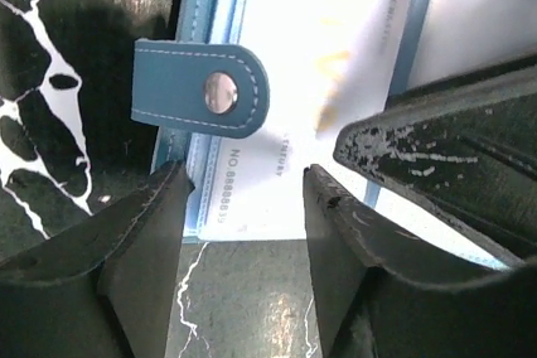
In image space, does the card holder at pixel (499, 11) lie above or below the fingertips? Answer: Above.
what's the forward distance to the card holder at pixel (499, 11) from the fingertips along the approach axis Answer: 1.8 inches.
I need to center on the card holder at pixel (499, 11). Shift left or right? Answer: Right.
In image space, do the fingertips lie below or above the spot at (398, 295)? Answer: Above.
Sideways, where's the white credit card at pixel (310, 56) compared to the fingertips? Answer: 0.8 inches to the right.
